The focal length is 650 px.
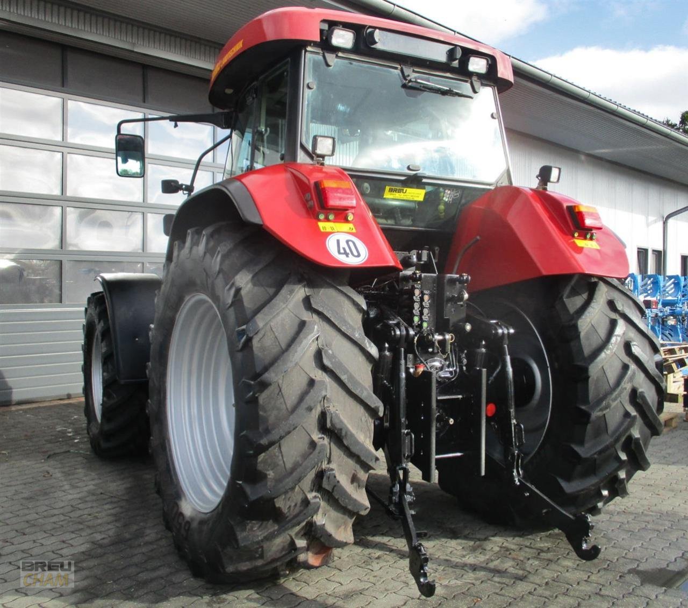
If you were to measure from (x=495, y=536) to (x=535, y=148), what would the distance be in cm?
1157

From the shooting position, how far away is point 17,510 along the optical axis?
3754 mm

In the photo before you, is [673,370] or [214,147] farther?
[673,370]

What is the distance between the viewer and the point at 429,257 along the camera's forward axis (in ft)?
11.0

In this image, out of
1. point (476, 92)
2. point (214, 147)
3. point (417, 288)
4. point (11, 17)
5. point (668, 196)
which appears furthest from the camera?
point (668, 196)

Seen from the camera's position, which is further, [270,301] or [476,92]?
[476,92]

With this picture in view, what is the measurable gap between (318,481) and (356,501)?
18 cm

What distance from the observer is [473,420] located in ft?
9.75

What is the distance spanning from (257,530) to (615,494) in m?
1.75

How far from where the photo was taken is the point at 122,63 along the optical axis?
314 inches

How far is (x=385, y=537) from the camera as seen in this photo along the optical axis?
3.32 metres

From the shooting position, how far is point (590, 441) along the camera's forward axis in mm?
2922

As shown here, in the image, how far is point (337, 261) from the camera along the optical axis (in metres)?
2.36

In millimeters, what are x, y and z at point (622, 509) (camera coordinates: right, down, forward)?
(1650, 1217, 3852)

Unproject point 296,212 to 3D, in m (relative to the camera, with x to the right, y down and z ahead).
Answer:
(-0.18, -0.35, 2.47)

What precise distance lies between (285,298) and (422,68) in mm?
1696

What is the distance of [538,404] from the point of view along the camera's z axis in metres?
3.16

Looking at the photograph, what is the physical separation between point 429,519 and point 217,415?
1.35 meters

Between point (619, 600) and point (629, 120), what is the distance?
1183 centimetres

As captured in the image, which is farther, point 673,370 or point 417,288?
point 673,370

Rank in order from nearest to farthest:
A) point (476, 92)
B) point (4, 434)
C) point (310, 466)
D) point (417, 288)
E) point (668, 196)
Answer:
point (310, 466) < point (417, 288) < point (476, 92) < point (4, 434) < point (668, 196)

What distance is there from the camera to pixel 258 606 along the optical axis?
2.56 m

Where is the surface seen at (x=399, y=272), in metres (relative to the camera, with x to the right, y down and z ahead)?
(0.25, -0.14, 2.96)
